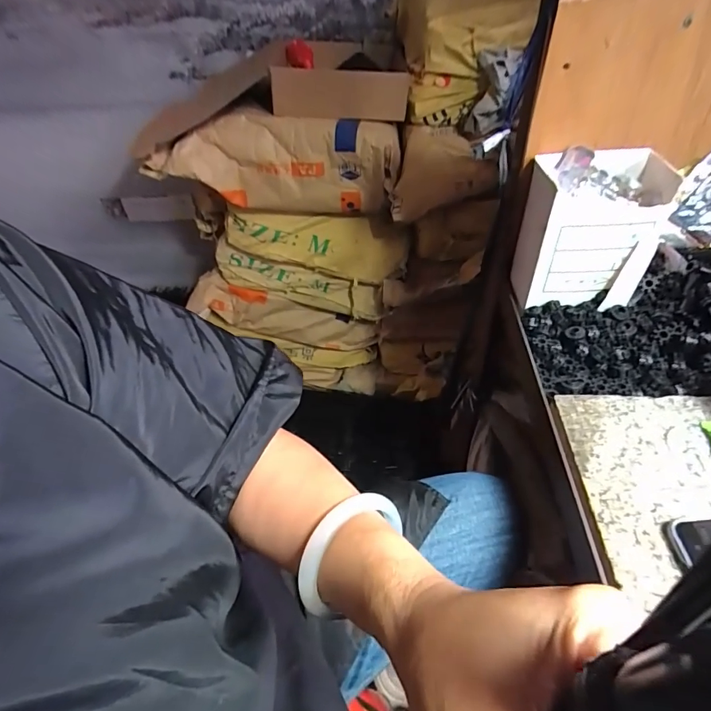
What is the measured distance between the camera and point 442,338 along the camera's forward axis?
1.26 meters

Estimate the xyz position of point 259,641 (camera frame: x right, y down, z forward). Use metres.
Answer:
(-0.059, 0.175, 0.262)

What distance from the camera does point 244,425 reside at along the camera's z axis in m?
0.27

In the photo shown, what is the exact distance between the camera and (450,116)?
0.89 m

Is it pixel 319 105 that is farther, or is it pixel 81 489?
pixel 319 105

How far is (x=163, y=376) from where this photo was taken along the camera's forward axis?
23.9cm

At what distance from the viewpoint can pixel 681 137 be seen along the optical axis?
0.45 meters

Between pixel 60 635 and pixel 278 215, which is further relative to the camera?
pixel 278 215

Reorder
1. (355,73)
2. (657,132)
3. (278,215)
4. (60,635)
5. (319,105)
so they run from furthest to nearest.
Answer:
(278,215) > (319,105) > (355,73) > (657,132) > (60,635)

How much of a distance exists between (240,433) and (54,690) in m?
0.14

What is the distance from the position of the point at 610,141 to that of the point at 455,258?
1.964 ft

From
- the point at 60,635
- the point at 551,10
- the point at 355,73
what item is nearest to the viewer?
the point at 60,635

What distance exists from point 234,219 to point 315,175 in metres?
0.27

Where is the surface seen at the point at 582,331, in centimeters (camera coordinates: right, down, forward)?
(24.1, -2.6, 45.5)

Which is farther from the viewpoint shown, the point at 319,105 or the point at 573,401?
the point at 319,105

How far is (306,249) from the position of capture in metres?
1.05

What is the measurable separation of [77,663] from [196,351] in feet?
0.54

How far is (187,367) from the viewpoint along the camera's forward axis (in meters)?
0.26

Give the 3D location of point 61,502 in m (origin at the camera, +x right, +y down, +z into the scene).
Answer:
(-0.109, 0.055, 0.159)

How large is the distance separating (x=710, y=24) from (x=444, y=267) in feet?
2.31

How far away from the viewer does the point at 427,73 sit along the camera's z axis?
87.4 cm

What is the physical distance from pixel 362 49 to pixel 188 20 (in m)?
0.51

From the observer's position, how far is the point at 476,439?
0.81 m
